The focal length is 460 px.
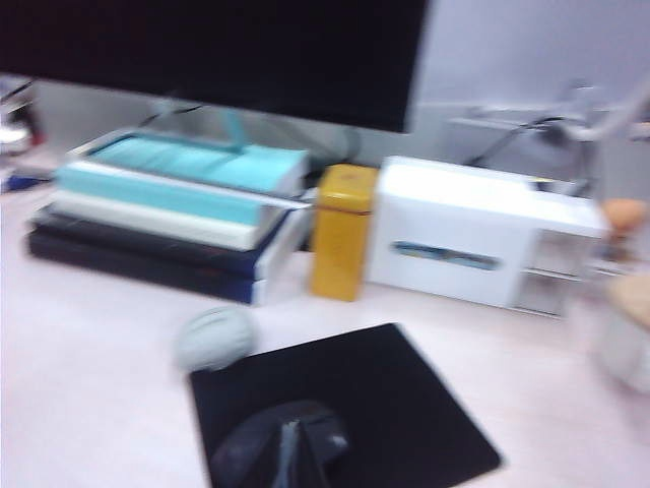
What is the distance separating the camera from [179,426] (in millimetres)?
376

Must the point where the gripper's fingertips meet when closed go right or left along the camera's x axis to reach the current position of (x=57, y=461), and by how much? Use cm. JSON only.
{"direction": "left", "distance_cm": 19.3}

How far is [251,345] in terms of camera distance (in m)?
0.42

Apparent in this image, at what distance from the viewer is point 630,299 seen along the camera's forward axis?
0.44m

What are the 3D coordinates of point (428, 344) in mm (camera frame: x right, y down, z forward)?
(102, 106, 483)

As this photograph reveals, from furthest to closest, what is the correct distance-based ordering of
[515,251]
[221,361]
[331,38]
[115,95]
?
1. [115,95]
2. [515,251]
3. [331,38]
4. [221,361]

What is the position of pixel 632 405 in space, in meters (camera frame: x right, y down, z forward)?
(0.283, 0.152, 0.434)

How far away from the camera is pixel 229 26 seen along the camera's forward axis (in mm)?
485

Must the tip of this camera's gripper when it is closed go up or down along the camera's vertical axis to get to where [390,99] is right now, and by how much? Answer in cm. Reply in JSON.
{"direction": "up", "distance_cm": 18.6}

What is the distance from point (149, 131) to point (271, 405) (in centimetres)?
45.0

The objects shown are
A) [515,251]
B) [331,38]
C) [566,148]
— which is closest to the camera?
[331,38]

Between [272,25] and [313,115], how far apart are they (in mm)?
97

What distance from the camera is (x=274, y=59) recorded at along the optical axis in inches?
19.29

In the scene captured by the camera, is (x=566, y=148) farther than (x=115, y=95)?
No

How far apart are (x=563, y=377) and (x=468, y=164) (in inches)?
12.06

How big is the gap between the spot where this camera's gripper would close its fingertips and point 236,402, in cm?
32.7

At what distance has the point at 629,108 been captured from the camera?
53.5 centimetres

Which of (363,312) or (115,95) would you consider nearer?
(363,312)

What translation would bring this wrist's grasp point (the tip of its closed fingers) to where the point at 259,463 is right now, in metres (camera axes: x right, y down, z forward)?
(-0.004, 0.002, -0.013)

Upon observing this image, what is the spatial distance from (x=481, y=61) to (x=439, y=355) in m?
0.47

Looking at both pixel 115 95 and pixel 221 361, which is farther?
pixel 115 95

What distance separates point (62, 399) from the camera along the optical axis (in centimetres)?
38.9

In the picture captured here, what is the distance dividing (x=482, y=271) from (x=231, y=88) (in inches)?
13.79

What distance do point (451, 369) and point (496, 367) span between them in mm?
47

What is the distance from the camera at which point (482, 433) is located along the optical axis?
1.287ft

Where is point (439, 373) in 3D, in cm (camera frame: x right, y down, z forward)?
(10.5, 12.7, 44.8)

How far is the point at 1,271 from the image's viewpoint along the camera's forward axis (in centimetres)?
53.1
